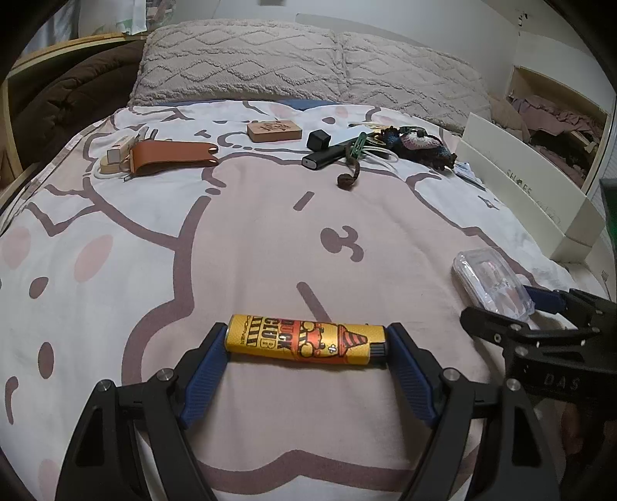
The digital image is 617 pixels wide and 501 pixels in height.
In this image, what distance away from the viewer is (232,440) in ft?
0.242

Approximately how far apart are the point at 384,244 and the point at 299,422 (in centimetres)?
13.1

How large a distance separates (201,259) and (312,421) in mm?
110

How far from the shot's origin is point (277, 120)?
1.273ft

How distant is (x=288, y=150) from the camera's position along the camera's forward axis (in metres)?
0.275

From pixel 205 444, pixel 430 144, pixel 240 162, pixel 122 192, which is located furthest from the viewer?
pixel 430 144

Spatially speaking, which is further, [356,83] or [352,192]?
[356,83]

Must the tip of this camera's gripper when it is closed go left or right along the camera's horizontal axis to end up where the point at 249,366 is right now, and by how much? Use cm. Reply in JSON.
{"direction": "left", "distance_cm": 2.5}

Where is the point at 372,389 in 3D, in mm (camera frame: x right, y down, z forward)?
(31, 57, 96)

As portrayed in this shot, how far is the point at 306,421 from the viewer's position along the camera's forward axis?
0.276 ft

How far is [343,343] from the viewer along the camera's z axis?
0.103 meters

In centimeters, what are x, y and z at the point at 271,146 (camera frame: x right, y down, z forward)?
(-4.6, -15.8, 28.4)

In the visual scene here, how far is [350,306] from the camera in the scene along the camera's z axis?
0.127m

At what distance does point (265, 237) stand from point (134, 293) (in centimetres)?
9.3

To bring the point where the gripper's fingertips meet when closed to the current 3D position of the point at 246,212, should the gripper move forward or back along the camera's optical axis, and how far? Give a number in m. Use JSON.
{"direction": "forward", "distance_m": 0.042}

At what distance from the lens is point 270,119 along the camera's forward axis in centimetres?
37.0

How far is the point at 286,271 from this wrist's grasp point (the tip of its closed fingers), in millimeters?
34

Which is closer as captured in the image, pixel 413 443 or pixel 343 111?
pixel 413 443

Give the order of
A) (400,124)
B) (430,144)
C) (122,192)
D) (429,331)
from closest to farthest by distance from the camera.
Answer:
1. (429,331)
2. (122,192)
3. (430,144)
4. (400,124)

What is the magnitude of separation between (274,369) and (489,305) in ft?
0.492

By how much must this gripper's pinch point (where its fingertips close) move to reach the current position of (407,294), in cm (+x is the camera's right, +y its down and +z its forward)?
(6.3, -1.6, 0.7)

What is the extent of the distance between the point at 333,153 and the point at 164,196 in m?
0.199

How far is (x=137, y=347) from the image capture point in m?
0.091

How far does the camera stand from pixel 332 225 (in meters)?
0.175

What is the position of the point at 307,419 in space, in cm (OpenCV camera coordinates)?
(0.0, 6.5, 8.5)

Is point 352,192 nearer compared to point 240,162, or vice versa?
point 352,192

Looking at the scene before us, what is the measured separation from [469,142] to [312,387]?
51.3 cm
